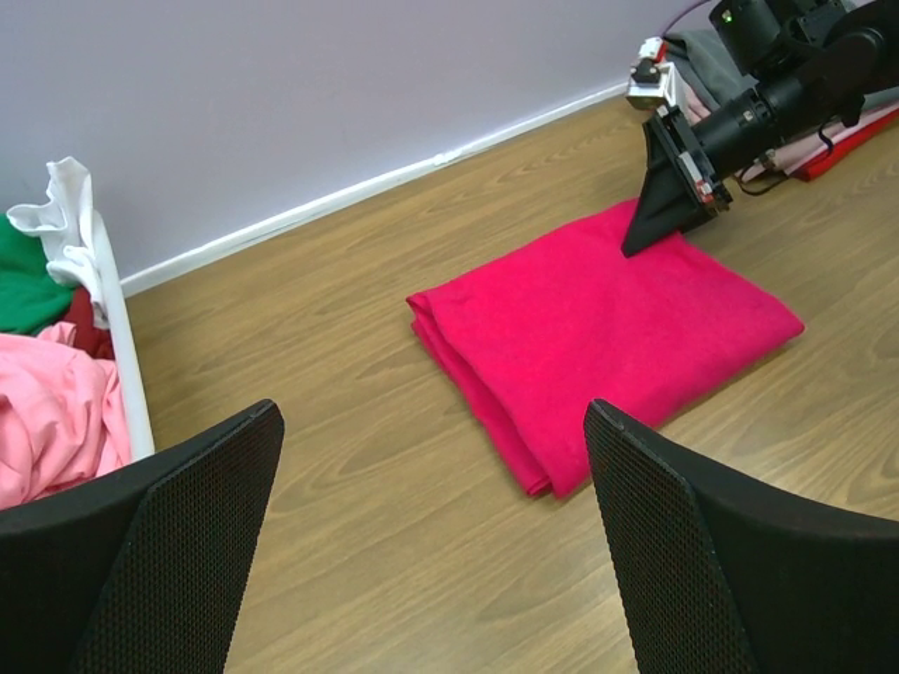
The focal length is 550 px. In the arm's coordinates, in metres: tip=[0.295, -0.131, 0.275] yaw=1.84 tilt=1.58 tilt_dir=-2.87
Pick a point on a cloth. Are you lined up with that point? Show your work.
Cloth: pixel (563, 323)
Where the gripper would land if lowered vertically: (489, 638)
Error right in the image ≈ 0.076 m
Error up in the image ≈ 0.246 m
Image right, in the arm's axes = (cos(yaw), sin(yaw)) = (cos(1.84), sin(1.84)) = (-0.266, 0.964)
Image up, in the arm's axes = (-sin(yaw), cos(yaw)) = (-0.964, -0.266)
Move = error right · image right + error up · image up = 0.076 · (-0.266, 0.964) + 0.246 · (-0.964, -0.266) = (-0.257, 0.008) m
Goal = tip + move = (0.295, -0.131) + (-0.257, 0.008) = (0.038, -0.123) m
Distance to move = √((-0.257)² + 0.008²) = 0.257 m
Lined up (within 0.02 m)? 0.257 ≥ 0.02, so no
